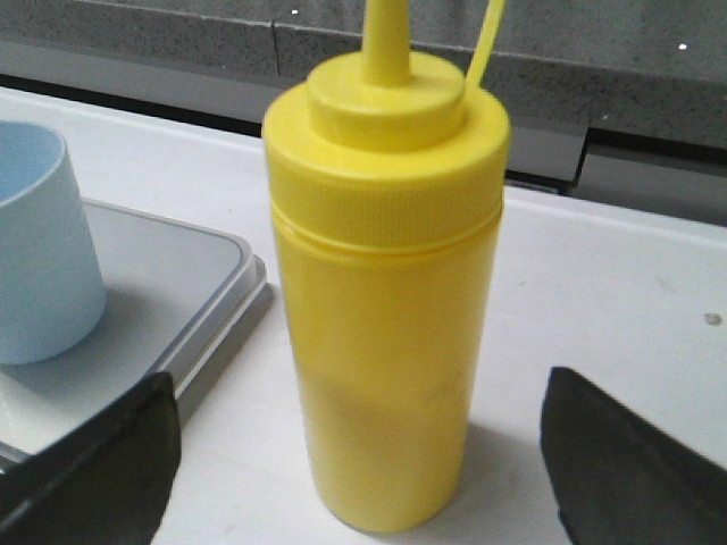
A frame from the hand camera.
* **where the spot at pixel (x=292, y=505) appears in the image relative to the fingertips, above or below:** below
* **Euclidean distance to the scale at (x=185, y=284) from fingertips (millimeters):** 184
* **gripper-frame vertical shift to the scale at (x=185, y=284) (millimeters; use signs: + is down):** 38
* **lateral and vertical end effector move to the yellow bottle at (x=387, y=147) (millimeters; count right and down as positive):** [3, -51]
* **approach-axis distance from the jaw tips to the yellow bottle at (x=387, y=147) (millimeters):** 26
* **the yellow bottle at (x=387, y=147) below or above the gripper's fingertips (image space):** above
